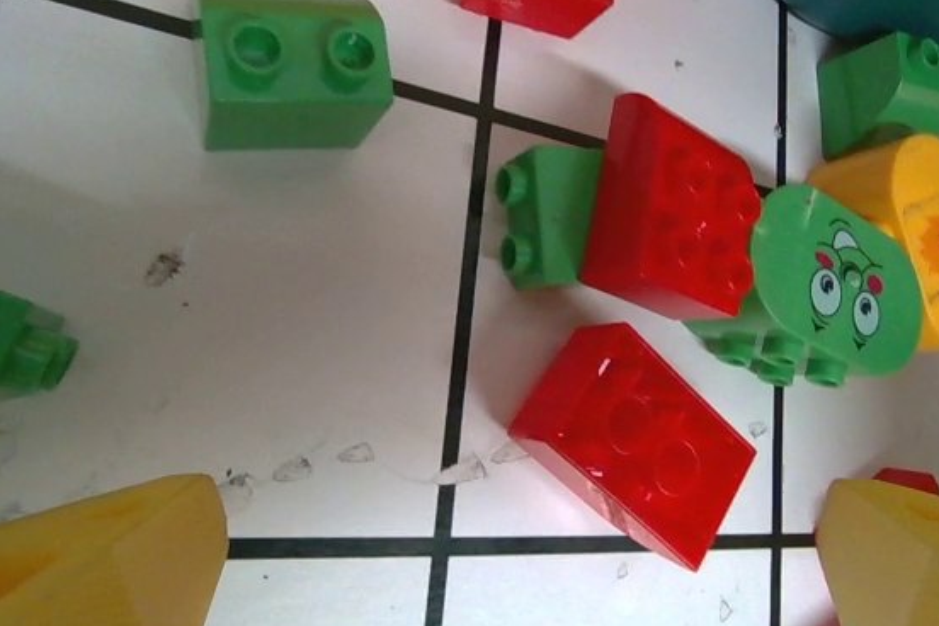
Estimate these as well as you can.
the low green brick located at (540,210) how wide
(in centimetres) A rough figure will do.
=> ~2 cm
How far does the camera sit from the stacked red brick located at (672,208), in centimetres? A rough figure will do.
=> ~14 cm
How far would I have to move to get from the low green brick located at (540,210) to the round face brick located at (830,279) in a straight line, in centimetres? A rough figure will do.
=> ~8 cm
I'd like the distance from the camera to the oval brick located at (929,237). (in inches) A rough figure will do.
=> ~7 in
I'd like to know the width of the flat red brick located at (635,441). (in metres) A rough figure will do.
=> ~0.04 m
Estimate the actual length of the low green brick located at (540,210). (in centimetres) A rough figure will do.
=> ~3 cm
